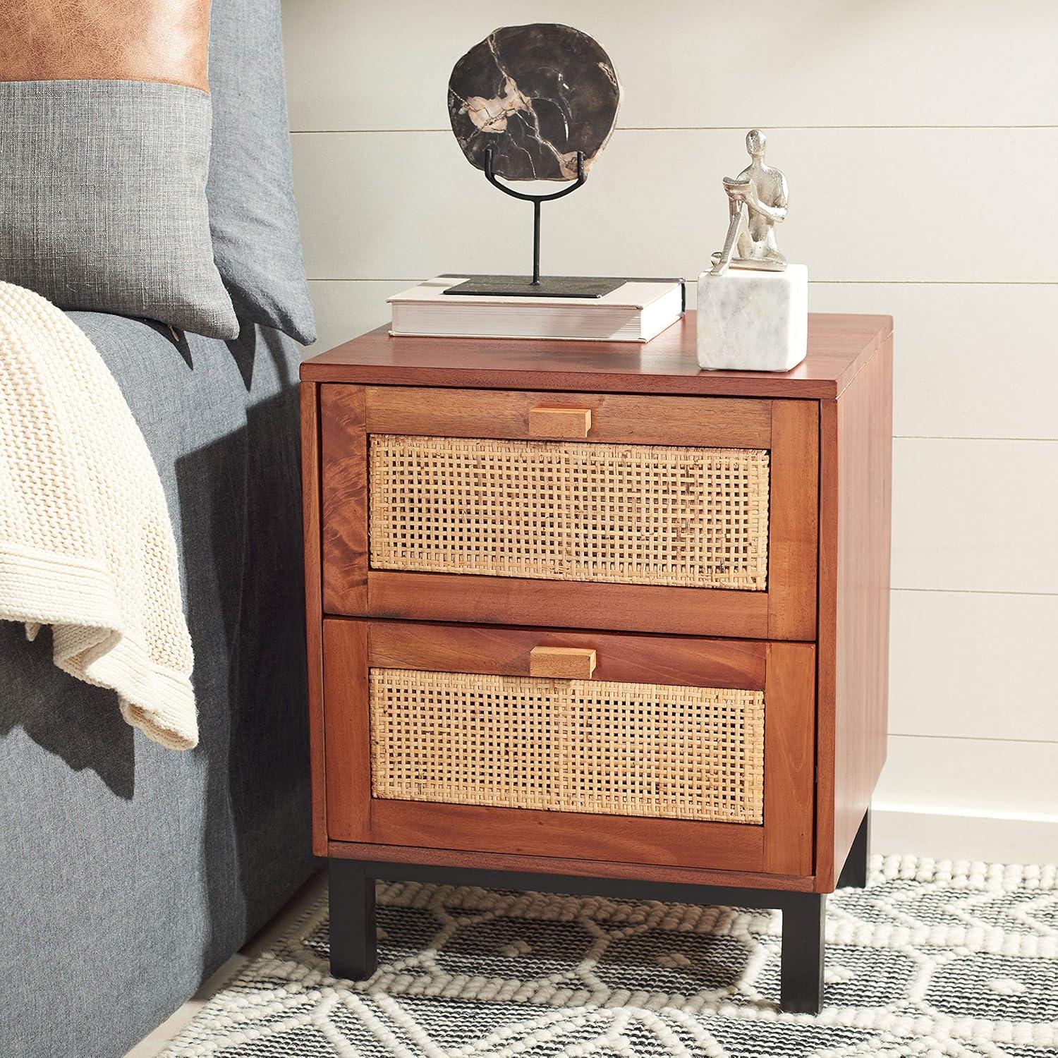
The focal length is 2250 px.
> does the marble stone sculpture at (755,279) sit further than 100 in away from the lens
No.
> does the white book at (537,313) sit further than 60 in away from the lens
Yes.
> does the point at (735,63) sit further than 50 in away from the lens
Yes.
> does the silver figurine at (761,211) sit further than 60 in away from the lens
Yes.
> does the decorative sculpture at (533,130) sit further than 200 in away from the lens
No.
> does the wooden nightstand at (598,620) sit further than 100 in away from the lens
No.
